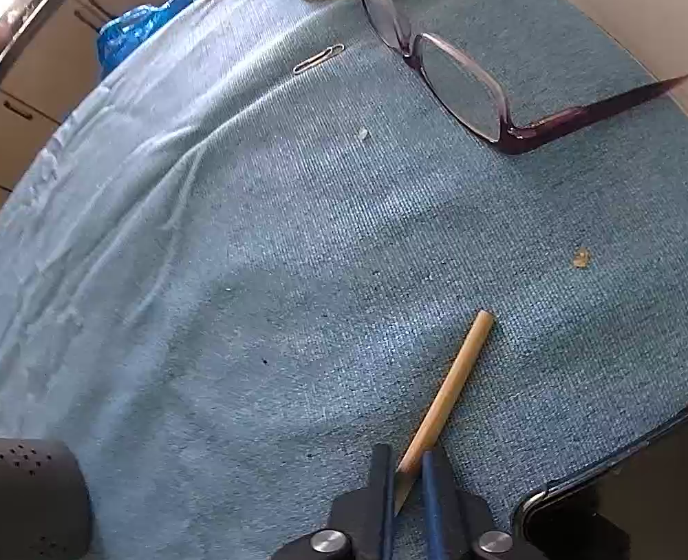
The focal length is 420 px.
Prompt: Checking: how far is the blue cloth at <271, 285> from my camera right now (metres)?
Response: Roughly 0.160 metres.

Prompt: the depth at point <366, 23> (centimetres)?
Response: It's roughly 18.8 centimetres from the lens.

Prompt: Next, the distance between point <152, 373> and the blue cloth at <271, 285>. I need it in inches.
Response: Estimated: 2.9 inches.

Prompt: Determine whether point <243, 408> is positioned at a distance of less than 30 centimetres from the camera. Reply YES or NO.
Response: YES.

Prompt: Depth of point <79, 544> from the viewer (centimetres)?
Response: The depth is 16.7 centimetres.

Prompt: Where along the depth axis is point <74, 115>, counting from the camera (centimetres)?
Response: About 33.0 centimetres from the camera.

